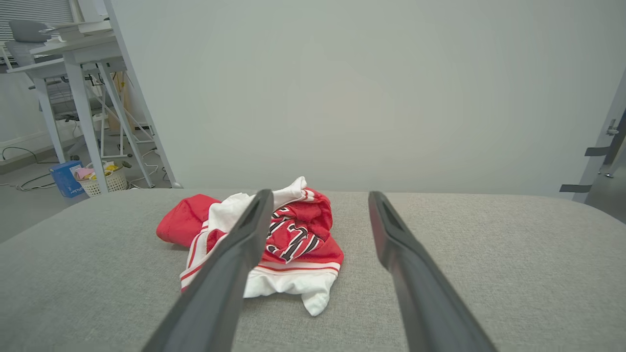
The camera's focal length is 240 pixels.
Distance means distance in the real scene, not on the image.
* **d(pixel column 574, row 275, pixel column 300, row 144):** 55.7 centimeters
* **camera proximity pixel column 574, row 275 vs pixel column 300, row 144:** pixel column 574, row 275
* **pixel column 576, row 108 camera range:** 46.0 centimeters
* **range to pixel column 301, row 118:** 62.5 centimeters
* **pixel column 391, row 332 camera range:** 21.1 centimeters
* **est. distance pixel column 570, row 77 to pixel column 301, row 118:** 56.5 centimeters
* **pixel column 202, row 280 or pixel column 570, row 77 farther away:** pixel column 570, row 77
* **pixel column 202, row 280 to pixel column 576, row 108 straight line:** 70.9 centimeters
